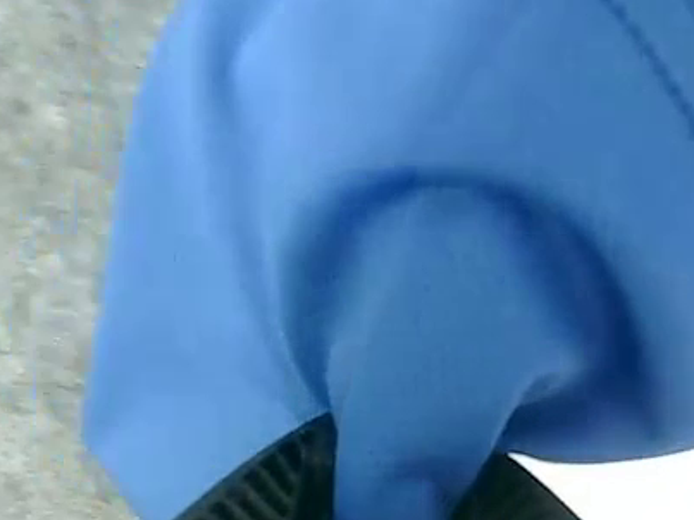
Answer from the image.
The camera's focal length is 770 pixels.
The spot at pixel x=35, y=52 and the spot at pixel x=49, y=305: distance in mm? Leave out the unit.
66

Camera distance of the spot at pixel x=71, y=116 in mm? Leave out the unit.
217

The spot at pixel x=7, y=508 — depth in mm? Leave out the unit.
235

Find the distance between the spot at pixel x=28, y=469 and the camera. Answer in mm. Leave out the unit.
233

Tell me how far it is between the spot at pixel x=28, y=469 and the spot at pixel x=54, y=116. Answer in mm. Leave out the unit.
100

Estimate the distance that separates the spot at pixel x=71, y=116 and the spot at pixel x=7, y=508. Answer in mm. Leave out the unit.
114

